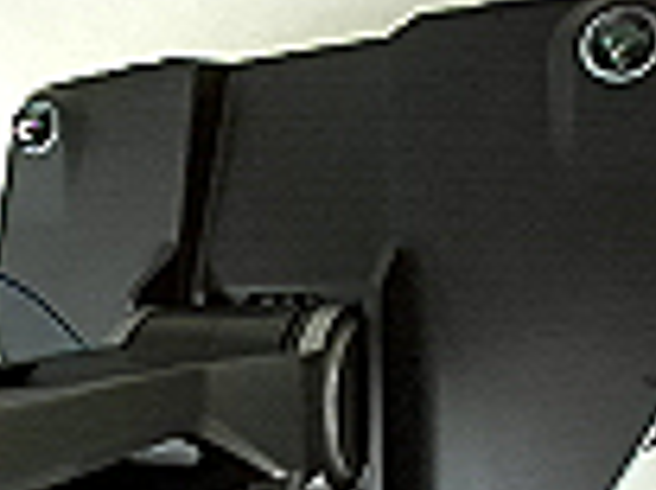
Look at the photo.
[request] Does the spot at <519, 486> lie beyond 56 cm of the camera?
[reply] no
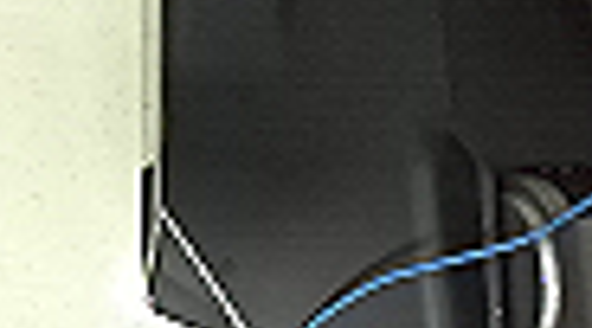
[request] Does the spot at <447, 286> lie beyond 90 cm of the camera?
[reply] no
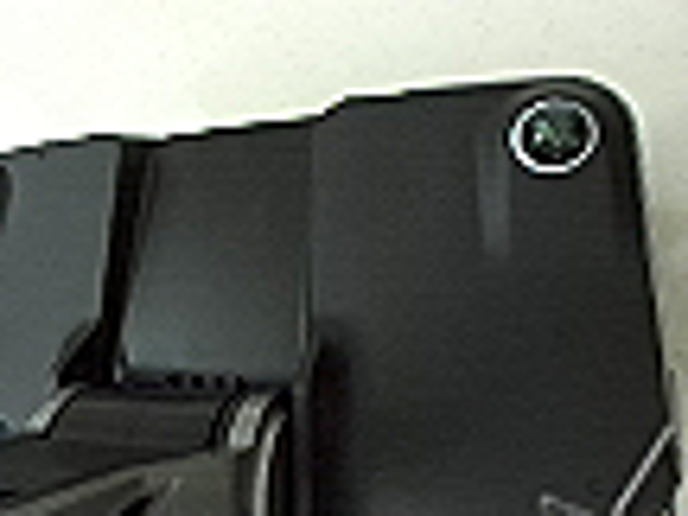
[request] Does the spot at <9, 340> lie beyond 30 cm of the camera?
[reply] yes
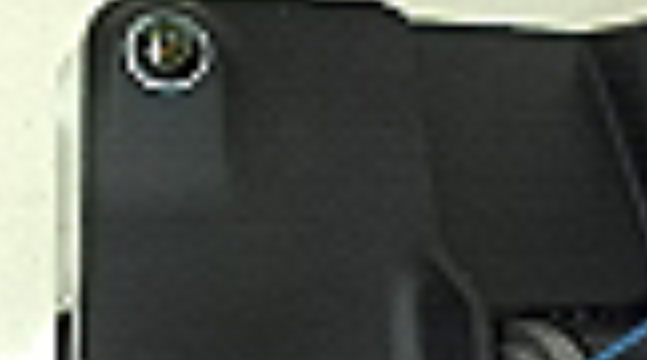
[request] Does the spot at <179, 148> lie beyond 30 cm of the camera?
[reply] yes
